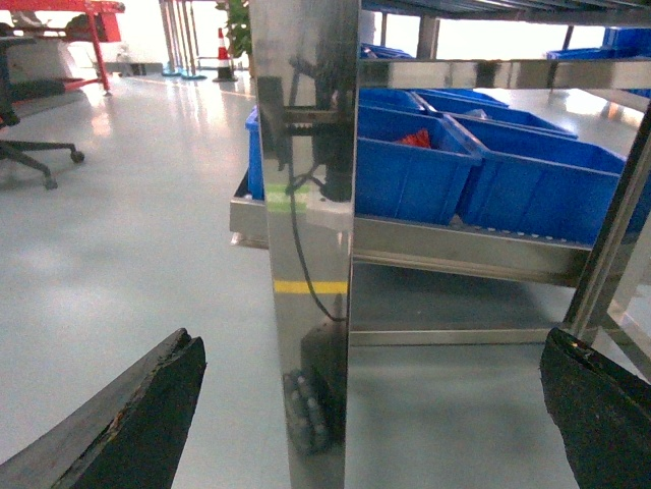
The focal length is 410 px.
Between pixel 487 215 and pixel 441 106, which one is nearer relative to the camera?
pixel 487 215

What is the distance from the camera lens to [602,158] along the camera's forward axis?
3.597ft

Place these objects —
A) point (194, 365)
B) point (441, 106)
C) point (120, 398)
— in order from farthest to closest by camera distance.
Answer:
point (441, 106)
point (194, 365)
point (120, 398)

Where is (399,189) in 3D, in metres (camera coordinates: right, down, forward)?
(0.141, -0.133, 0.860)

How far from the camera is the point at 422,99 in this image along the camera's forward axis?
1.356 metres

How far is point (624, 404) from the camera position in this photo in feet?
0.243

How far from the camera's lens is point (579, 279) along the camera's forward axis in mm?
915

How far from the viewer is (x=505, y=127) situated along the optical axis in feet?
3.694

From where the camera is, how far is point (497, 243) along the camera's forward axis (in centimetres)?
87.9

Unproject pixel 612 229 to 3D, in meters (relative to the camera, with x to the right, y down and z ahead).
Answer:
(0.557, -0.047, 0.800)

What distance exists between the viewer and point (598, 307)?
2.745 ft

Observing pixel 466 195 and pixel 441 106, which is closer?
pixel 466 195

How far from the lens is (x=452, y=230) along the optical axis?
856 mm

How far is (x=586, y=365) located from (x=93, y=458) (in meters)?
0.092

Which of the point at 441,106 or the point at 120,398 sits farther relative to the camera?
the point at 441,106

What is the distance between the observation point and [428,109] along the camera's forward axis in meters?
1.229

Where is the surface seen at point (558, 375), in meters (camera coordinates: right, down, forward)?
(0.052, 0.028, 0.092)

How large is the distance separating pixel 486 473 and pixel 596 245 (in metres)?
0.513

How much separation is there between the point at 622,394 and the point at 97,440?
9.2 cm

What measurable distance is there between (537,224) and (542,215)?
0.024m

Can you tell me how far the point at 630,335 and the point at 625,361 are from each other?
26.7cm

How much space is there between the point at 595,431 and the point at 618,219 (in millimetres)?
875

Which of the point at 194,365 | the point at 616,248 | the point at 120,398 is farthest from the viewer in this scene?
the point at 616,248
